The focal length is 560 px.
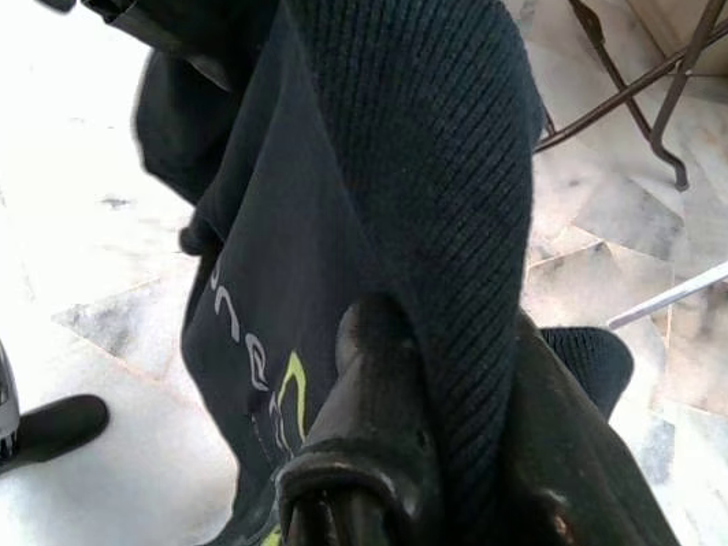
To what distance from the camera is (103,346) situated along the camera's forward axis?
2.620 ft

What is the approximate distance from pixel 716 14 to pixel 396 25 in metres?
0.94

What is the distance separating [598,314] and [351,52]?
1.09 metres

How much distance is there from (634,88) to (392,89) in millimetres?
1025

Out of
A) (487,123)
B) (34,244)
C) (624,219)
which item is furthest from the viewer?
(624,219)

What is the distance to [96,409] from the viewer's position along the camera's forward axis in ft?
2.43

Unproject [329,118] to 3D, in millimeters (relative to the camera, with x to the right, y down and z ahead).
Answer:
(-4, -19, 69)

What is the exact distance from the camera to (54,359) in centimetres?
77.3

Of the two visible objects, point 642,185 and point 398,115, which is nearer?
point 398,115

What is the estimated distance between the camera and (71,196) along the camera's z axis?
2.939ft

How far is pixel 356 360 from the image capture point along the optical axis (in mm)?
63

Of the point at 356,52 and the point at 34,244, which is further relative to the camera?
the point at 34,244

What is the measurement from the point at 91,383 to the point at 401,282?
32.26 inches

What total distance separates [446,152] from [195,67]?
9.91 inches

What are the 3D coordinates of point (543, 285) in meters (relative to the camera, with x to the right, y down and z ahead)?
(0.342, 0.024, 1.053)

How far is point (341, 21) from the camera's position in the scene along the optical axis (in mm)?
65

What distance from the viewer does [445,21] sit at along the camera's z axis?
63mm

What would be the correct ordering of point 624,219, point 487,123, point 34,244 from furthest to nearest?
point 624,219 > point 34,244 > point 487,123

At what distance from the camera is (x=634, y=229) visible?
3.883 feet

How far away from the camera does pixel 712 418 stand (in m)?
1.02

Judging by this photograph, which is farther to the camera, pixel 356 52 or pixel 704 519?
pixel 704 519

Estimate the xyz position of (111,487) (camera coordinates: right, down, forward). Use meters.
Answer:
(-0.333, 0.283, 0.716)
